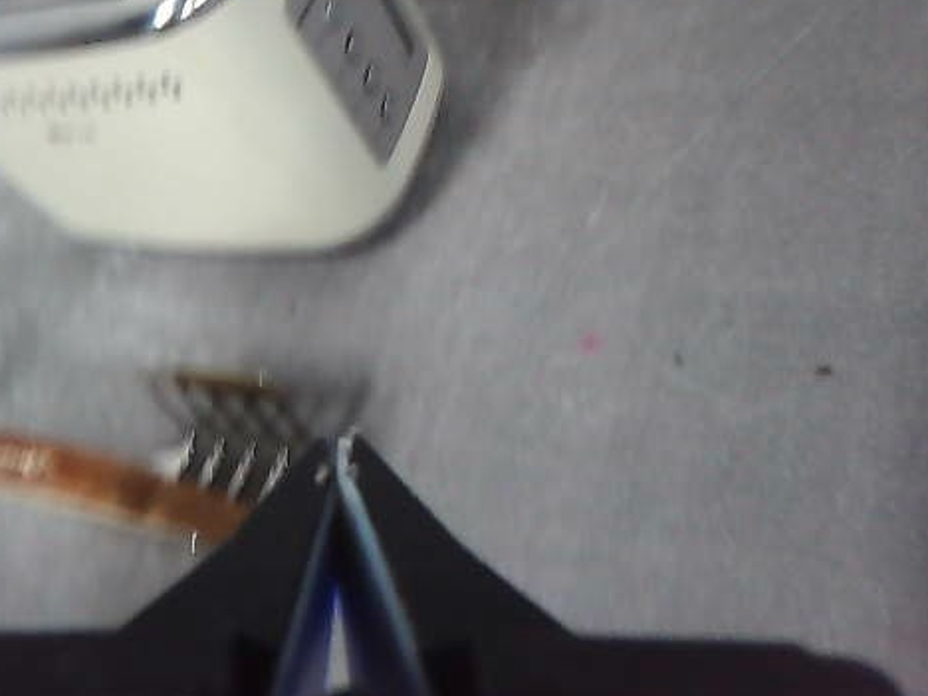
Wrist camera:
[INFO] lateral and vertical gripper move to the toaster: Left 6.5 centimetres and up 4.1 centimetres
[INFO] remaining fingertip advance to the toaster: 25.2 centimetres
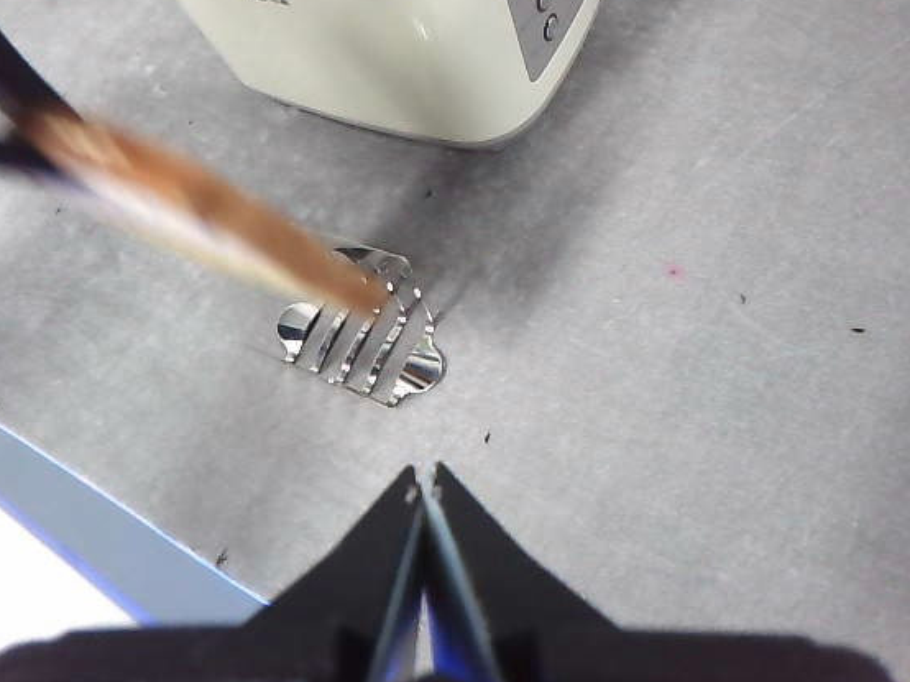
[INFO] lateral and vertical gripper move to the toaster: Right 1.1 centimetres and up 7.5 centimetres
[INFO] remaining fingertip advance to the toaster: 29.2 centimetres
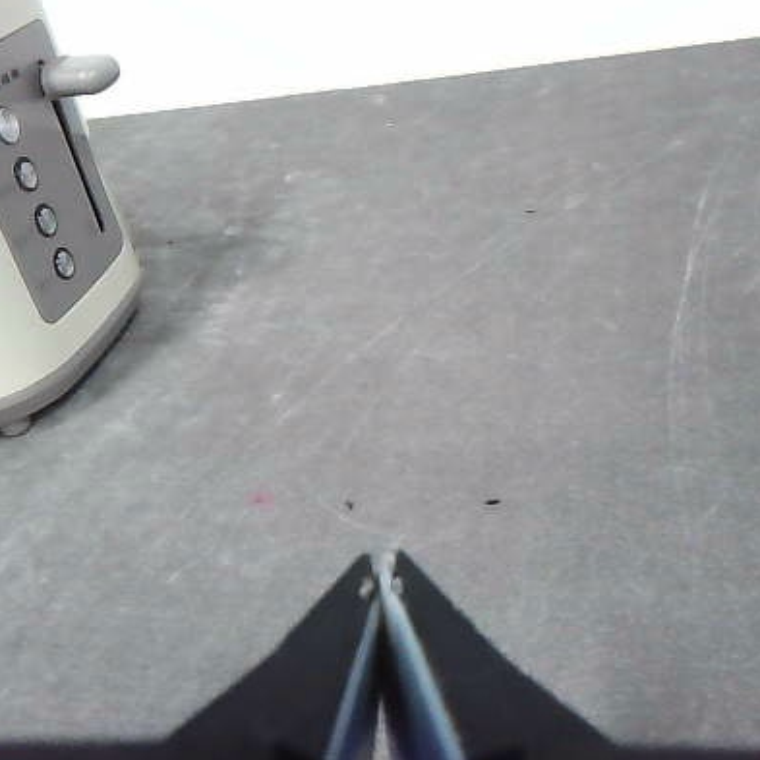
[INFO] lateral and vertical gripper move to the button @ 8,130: Left 15.1 centimetres and up 4.8 centimetres
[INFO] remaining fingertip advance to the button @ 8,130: 26.6 centimetres
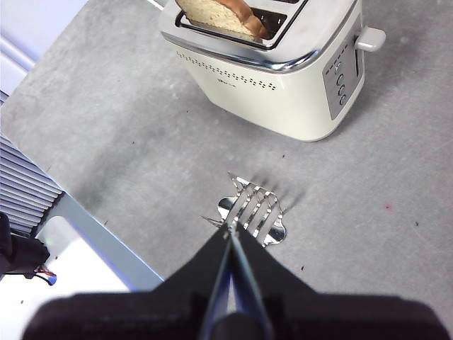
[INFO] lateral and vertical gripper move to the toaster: Right 6.4 centimetres and up 3.6 centimetres
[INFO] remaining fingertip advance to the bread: 26.8 centimetres
